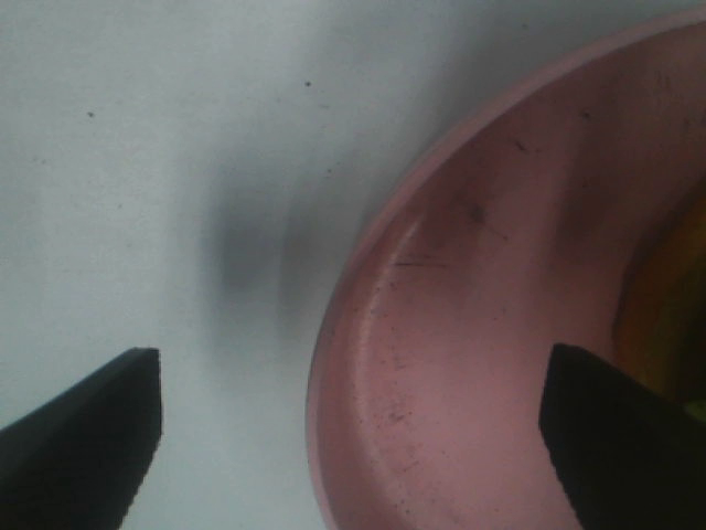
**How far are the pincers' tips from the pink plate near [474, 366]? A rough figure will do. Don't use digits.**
fifty-eight millimetres

